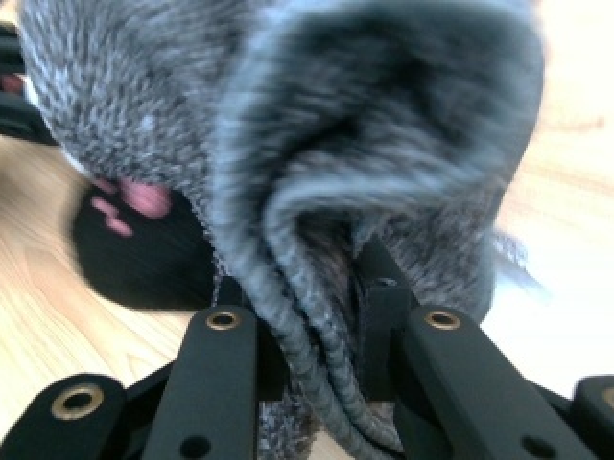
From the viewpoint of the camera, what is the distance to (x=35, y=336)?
0.805ft

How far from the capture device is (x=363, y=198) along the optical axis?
7.3 centimetres

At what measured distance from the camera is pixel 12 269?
0.902ft

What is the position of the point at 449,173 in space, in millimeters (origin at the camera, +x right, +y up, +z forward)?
(24, 10, 72)

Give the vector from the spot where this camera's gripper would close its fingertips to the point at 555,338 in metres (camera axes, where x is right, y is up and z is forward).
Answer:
(0.098, -0.036, 0.059)

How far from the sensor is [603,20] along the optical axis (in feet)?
0.732

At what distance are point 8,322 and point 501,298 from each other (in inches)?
11.34

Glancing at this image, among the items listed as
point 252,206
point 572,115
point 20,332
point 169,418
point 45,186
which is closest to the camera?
point 169,418

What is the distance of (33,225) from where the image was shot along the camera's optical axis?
0.287 m

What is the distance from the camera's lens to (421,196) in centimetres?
7.3

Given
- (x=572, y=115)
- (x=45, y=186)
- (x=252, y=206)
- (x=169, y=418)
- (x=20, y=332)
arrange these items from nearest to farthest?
(x=169, y=418) → (x=252, y=206) → (x=572, y=115) → (x=20, y=332) → (x=45, y=186)

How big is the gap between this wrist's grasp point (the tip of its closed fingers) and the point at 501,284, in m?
0.112

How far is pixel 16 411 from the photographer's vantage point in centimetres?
22.8

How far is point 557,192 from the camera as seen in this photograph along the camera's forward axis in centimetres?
19.5

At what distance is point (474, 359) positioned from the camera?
0.064m

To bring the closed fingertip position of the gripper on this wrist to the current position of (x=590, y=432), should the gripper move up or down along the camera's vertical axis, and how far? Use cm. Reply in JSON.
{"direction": "down", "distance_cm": 2.0}

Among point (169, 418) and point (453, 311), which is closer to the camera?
point (169, 418)

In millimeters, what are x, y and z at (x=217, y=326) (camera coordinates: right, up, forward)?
(-15, -17, 70)

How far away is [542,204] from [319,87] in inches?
6.44

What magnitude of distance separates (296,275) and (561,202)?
16.5 centimetres

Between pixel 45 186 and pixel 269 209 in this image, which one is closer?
pixel 269 209

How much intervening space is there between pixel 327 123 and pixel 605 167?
17.7cm

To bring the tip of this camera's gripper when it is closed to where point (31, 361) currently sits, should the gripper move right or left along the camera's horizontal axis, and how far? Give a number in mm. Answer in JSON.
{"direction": "left", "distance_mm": 166}

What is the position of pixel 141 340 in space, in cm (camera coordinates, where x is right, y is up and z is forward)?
(-9.2, -6.1, 22.3)

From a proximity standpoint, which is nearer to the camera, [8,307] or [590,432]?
[590,432]

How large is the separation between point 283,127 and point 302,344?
0.126 ft
